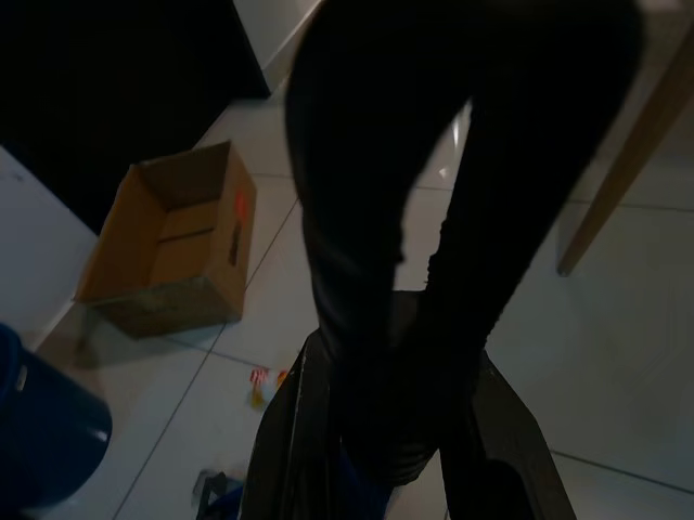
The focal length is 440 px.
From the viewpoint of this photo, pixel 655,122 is 61.9 cm away.
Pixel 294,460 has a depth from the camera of 6.5 cm.
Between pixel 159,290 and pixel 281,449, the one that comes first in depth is pixel 281,449.
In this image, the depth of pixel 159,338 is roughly 103.7 cm.
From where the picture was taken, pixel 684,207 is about 92.9 cm away.
